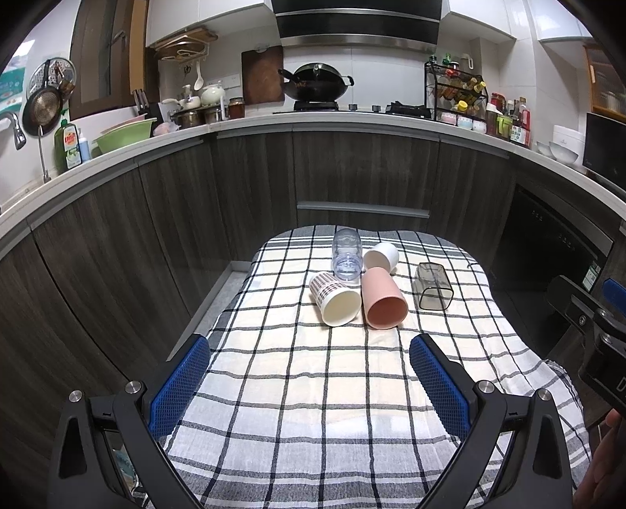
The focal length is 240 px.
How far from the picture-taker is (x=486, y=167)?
805 millimetres

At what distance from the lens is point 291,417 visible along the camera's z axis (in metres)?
0.26

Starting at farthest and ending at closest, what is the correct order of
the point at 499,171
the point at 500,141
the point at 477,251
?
1. the point at 477,251
2. the point at 499,171
3. the point at 500,141

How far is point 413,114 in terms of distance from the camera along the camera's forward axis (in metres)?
0.94

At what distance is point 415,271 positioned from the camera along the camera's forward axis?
19.48 inches

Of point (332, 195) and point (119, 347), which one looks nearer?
point (119, 347)

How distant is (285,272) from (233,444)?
384 mm

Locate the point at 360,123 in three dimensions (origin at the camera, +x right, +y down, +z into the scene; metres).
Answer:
(0.184, -0.506, 0.832)

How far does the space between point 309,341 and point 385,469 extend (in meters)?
0.24

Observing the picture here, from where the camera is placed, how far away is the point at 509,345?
327 mm

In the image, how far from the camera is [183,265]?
868mm

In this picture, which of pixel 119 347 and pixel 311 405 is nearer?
pixel 311 405

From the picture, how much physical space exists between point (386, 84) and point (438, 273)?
4.201 feet

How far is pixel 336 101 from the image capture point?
4.115 ft

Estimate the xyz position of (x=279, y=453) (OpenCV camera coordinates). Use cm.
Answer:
(-3.9, 23.3, 21.3)

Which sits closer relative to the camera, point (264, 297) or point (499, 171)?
point (264, 297)

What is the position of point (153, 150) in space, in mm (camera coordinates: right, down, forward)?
(-518, -349, 621)

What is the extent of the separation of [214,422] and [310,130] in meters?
0.96

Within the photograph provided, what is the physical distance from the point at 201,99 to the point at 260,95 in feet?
1.23

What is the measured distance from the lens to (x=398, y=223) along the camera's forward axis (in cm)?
103.0

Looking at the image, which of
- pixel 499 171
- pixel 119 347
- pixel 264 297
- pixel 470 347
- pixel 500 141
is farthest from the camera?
pixel 499 171

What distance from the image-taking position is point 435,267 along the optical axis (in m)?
0.47

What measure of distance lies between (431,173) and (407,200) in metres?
0.17
